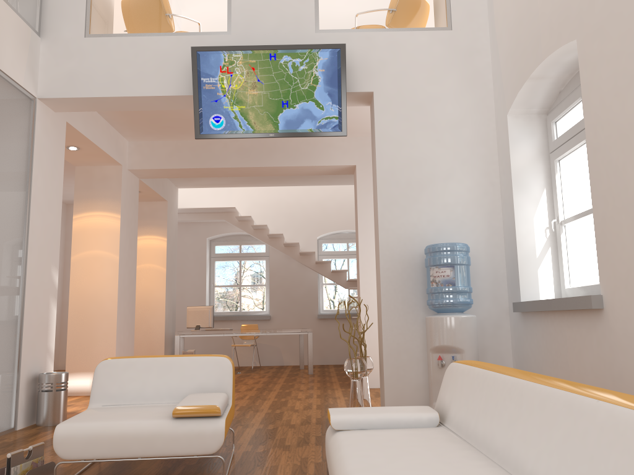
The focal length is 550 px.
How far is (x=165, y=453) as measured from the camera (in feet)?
9.74

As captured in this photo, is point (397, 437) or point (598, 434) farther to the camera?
point (397, 437)

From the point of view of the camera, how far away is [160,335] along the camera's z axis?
923cm

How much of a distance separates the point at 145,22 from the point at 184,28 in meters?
0.38

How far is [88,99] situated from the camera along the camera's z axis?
520 cm

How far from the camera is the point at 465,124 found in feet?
16.7

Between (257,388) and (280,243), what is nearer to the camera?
(257,388)

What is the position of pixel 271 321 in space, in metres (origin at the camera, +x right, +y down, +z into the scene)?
(-0.92, 1.70, 11.15)

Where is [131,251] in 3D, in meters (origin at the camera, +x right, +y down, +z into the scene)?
(-2.59, 0.19, 7.67)

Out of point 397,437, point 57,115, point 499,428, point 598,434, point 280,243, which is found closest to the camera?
point 598,434

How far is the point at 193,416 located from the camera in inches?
120

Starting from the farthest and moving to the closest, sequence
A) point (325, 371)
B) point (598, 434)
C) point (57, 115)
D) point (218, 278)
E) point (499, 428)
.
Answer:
point (218, 278) > point (325, 371) > point (57, 115) > point (499, 428) > point (598, 434)

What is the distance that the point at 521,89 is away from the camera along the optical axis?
4.45 meters

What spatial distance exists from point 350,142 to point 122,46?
11.0 ft

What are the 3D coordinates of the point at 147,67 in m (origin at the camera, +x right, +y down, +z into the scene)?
(-1.60, -1.60, 5.18)

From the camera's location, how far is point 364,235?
7413mm

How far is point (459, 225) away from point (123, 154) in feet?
15.5

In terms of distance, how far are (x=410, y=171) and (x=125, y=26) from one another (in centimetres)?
305

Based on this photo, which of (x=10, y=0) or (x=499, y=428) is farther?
(x=10, y=0)

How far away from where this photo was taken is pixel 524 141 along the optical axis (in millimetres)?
4744

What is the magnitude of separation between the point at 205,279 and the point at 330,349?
9.64 ft

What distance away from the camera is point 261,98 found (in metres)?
4.98

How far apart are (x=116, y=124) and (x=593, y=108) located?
562 cm
